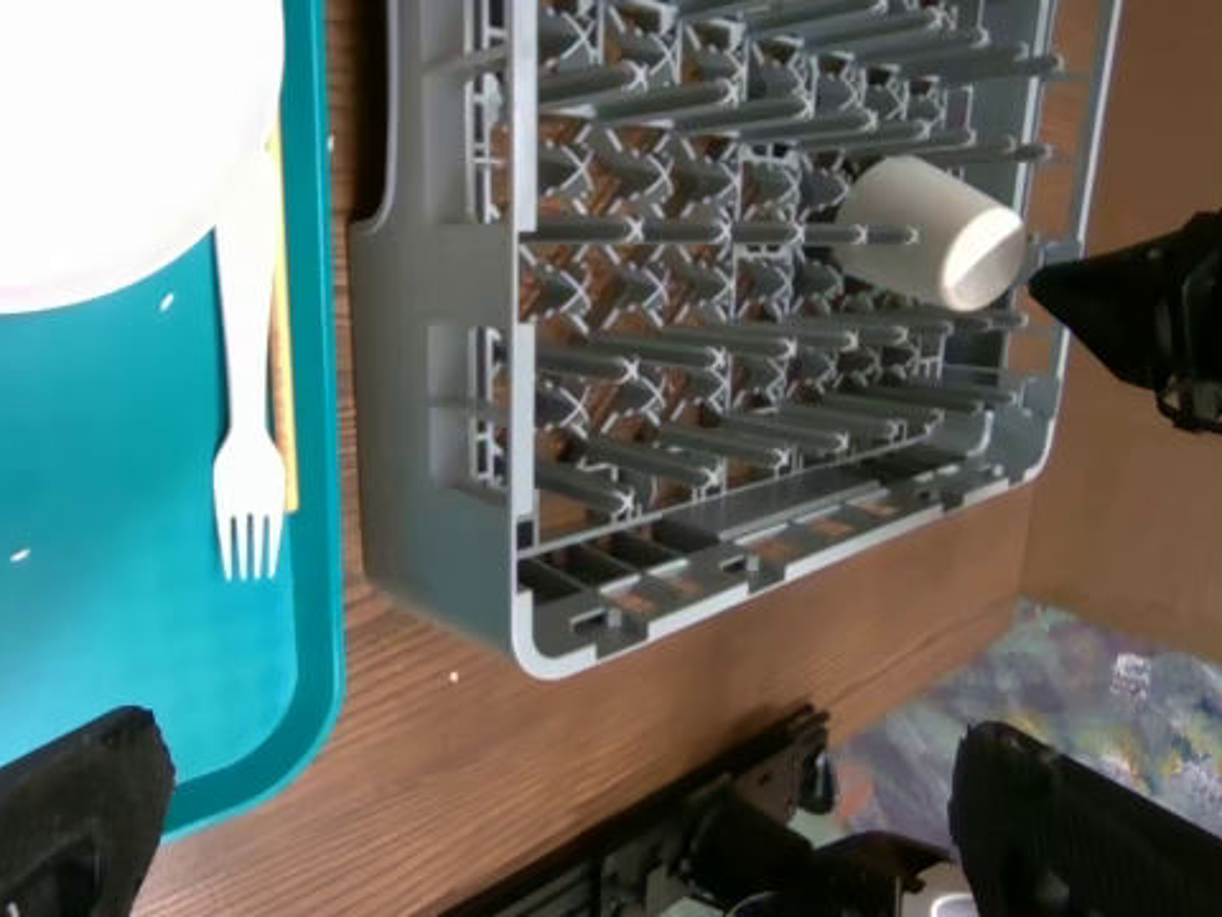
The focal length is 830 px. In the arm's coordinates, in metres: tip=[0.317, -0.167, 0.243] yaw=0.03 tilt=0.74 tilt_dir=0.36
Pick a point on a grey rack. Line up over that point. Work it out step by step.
Grey rack: pixel (670, 419)
Where the gripper would land: (83, 426)
Offset right in the picture ≈ 0.278 m
Offset up in the picture ≈ -0.027 m
Picture right, in the arm's axes = (cos(yaw), sin(yaw)) = (cos(0.03), sin(0.03)) = (1.000, 0.030)
Picture up, in the arm's axes = (-sin(yaw), cos(yaw)) = (-0.030, 1.000)
Move = offset right × picture right + offset up × picture up = 0.278 × (1.000, 0.030) + (-0.027) × (-0.030, 1.000) = (0.279, -0.019) m
Goal = tip + move = (0.317, -0.167) + (0.279, -0.019) = (0.596, -0.186) m
Distance to move = √(0.279² + (-0.019)²) = 0.280 m
Lined up before the move (within 0.02 m)? 0.280 ≥ 0.02, so no
